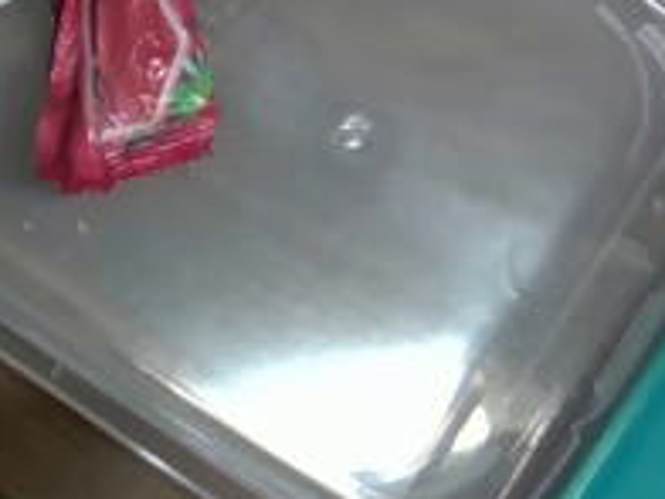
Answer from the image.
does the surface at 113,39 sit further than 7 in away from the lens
yes

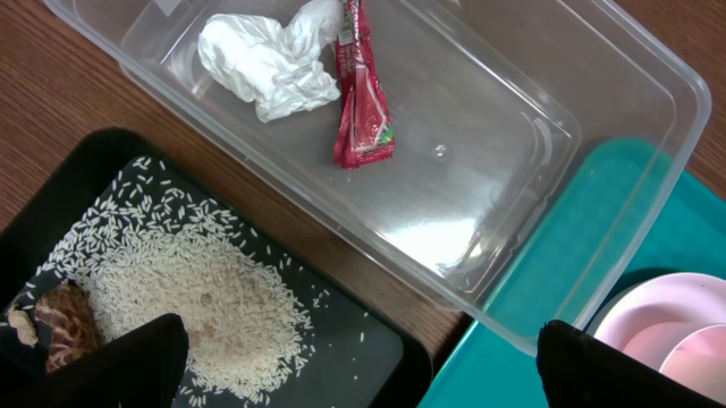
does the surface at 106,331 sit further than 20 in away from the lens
no

